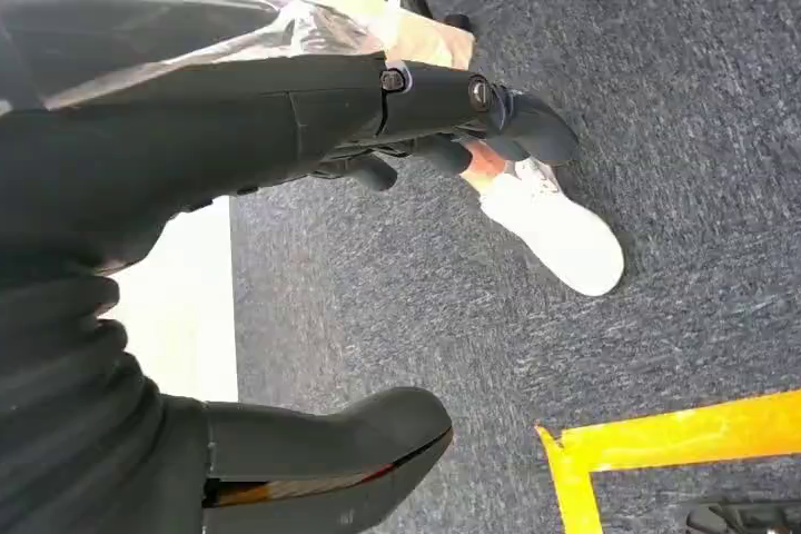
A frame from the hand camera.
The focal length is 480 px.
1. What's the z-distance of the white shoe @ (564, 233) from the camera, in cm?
63.3 cm
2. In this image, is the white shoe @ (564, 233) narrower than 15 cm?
Yes
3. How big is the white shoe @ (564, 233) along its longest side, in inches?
8.3 in
